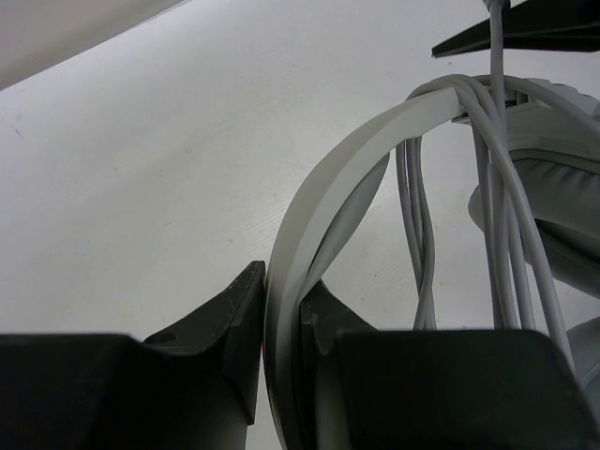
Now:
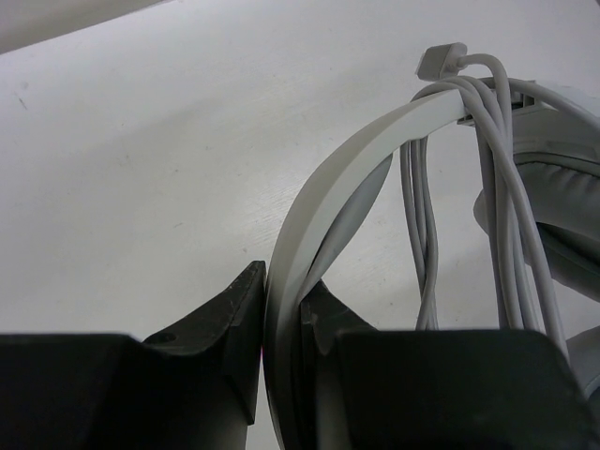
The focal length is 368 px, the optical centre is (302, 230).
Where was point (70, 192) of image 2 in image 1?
[68, 207]
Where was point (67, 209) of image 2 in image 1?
[66, 222]
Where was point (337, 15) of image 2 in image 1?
[296, 16]
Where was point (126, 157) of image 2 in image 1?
[114, 169]
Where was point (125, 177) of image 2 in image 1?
[115, 188]
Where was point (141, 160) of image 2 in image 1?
[128, 171]
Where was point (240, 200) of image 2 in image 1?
[222, 196]
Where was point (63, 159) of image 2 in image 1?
[58, 178]
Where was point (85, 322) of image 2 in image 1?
[91, 323]
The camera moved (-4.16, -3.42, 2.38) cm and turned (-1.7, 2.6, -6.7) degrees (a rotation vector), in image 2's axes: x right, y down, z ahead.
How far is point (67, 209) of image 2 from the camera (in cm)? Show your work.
Same point in image 1: (66, 222)
Lens distortion: small
With the camera's turn undone = (66, 222) rotated by (1.7, -2.6, 6.7) degrees = (44, 181)
Disparity in y = 181 - 209 = -28 px
Pixels from centre = 181 - 230 = -49 px
Depth = (focal length × move down - pixels from centre × move ahead) / disparity = (368 × (-3.42) - (-49) × 2.38) / (-28) = (-1258.56 - (-116.62)) / (-28) = -1141.94 / (-28) = 40.8 cm
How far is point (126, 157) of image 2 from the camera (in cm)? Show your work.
Same point in image 1: (114, 169)
Lens distortion: small
With the camera's turn undone = (114, 169) rotated by (1.7, -2.6, 6.7) degrees = (101, 133)
Disparity in x = 101 - 126 = -25 px
Pixels from centre = 101 - 302 = -201 px
Depth = (focal length × move right - pixels from centre × move ahead) / disparity = (368 × (-4.16) - (-201) × 2.38) / (-25) = (-1530.88 - (-478.38)) / (-25) = -1052.5 / (-25) = 42.1 cm
